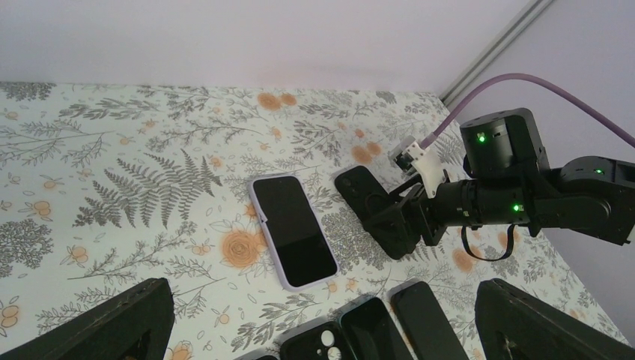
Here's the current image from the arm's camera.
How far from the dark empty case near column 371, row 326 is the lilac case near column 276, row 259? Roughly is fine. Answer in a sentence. I'd say 14 cm.
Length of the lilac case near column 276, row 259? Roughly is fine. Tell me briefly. 15 cm, roughly.
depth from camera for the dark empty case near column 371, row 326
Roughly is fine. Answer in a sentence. That's 38 cm.
